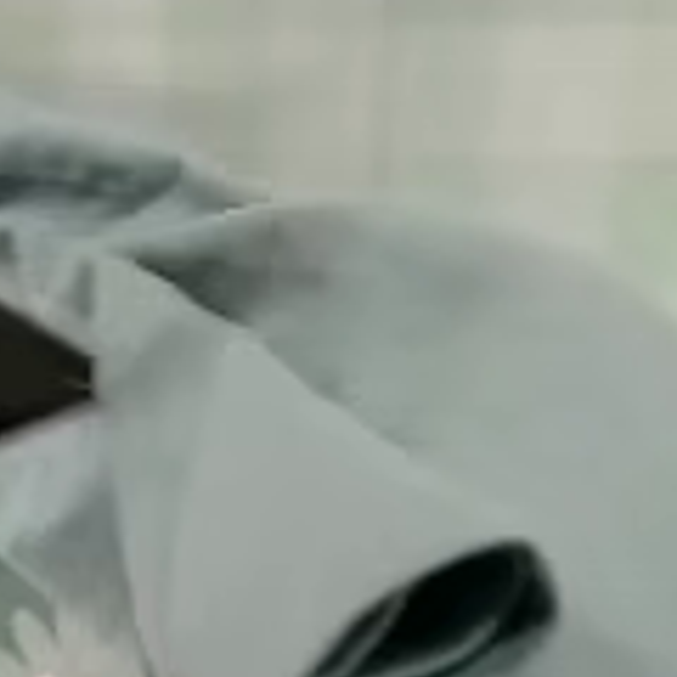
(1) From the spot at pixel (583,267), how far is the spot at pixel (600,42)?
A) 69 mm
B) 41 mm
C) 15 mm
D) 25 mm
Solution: A
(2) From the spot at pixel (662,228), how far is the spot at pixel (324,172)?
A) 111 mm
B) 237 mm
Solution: A
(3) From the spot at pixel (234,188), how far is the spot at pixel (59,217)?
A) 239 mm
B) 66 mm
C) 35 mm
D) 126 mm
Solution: B
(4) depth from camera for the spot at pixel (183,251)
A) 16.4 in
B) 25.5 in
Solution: A
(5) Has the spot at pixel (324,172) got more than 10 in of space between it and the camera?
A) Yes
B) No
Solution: A
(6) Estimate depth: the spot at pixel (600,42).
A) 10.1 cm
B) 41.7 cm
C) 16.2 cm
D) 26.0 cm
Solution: B
